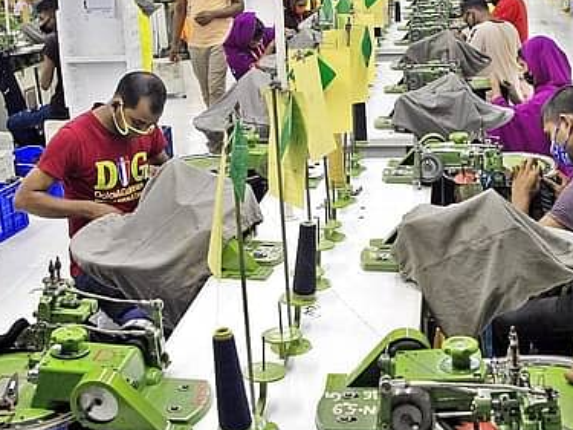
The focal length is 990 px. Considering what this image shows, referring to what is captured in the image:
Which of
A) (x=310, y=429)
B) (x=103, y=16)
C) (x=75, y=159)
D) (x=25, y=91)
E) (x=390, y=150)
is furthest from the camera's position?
(x=25, y=91)

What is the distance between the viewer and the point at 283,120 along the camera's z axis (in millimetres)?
2429

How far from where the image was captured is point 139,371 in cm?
221

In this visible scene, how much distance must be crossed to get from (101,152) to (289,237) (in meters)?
0.85

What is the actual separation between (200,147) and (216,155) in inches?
155

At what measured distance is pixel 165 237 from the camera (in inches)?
121

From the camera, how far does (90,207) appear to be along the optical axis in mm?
3686

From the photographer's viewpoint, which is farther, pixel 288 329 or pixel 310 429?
pixel 288 329

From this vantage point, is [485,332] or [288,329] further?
[485,332]

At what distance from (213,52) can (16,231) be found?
2.60 meters

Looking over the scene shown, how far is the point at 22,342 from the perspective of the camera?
7.93 ft

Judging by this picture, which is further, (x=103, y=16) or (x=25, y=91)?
(x=25, y=91)

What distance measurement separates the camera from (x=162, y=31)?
46.0 feet

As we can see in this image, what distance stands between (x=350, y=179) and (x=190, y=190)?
110cm

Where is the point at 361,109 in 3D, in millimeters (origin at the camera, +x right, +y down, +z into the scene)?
(364, -512, 4781)

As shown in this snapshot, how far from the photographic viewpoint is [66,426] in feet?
6.97

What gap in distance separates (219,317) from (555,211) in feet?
3.68

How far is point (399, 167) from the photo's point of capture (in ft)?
13.9

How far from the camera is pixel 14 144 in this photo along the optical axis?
24.3 feet

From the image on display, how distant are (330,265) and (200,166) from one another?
98 centimetres

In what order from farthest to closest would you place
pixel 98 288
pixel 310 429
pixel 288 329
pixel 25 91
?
pixel 25 91, pixel 98 288, pixel 288 329, pixel 310 429

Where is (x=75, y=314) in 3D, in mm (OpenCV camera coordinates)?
(-494, 232, 2341)

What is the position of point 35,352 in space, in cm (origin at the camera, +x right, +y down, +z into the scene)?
(-58, 32, 234)
